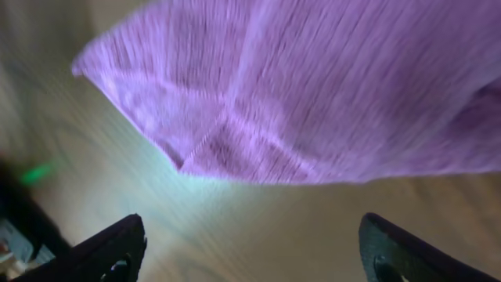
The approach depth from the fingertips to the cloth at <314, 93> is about 3 inches.
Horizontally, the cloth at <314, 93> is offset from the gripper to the right.
